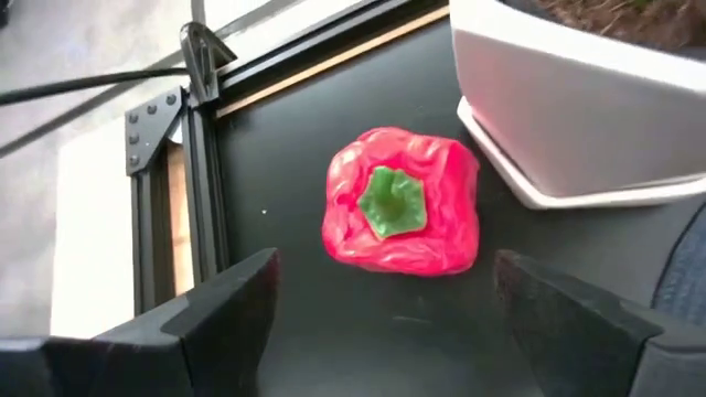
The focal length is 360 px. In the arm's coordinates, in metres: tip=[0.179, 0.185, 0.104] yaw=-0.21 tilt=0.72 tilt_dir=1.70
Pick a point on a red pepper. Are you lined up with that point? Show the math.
Red pepper: pixel (403, 215)
Going straight down, the gripper lands at: (408, 277)
Offset right in the image ~ 0.000 m
Offset up in the image ~ 0.024 m
Image right, in the arm's axes = (cos(yaw), sin(yaw)) = (cos(-0.21), sin(-0.21)) = (0.978, -0.208)
Image up, in the arm's axes = (-sin(yaw), cos(yaw)) = (0.208, 0.978)
Move = offset right * image right + offset up * image up = 0.000 * (0.978, -0.208) + 0.024 * (0.208, 0.978) = (0.005, 0.023) m
Target = tip + move = (0.179, 0.185) + (0.005, 0.023) = (0.184, 0.208) m
Length of the move = sqrt(0.005**2 + 0.023**2) = 0.024 m
Lined up (within 0.02 m)? 0.024 >= 0.02, so no
